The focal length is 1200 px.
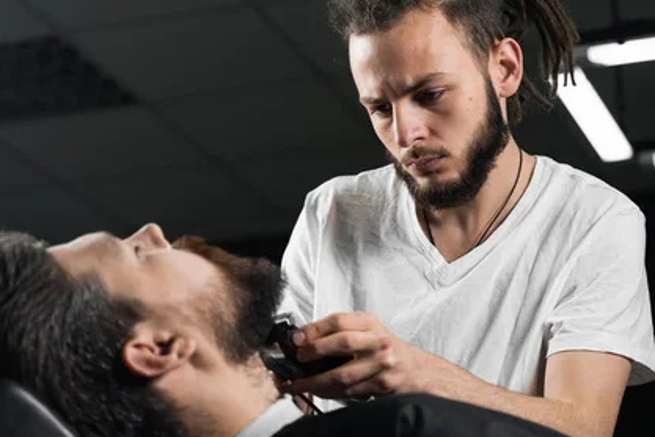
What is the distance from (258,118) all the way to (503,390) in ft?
12.0

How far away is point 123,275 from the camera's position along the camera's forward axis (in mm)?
1446

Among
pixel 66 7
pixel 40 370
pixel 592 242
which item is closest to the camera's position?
pixel 40 370

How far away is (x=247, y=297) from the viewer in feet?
4.96

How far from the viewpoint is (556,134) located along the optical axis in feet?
17.0

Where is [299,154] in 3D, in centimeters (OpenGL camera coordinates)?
(-13, 29, -555)

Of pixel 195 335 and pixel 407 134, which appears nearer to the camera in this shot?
pixel 195 335

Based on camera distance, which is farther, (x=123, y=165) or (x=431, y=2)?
(x=123, y=165)

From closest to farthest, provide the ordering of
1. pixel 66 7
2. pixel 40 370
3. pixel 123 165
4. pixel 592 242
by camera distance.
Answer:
pixel 40 370
pixel 592 242
pixel 66 7
pixel 123 165

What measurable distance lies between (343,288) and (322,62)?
9.34 ft

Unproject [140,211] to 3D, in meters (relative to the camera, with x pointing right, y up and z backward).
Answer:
(-0.91, 0.03, -5.94)

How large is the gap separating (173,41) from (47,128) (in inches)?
32.9

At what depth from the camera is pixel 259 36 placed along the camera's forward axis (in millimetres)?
4736

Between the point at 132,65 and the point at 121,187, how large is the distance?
94 cm

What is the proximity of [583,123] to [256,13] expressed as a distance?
1470 millimetres

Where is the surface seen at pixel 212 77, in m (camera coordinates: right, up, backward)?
(-0.47, 0.58, -4.97)

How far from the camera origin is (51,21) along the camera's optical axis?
4.74 meters

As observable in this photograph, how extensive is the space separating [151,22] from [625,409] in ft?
8.58

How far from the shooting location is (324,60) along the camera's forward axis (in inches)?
191

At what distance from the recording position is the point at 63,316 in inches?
54.9

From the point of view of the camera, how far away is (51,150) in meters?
5.44

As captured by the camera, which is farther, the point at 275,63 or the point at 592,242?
the point at 275,63

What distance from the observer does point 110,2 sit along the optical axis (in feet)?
15.2
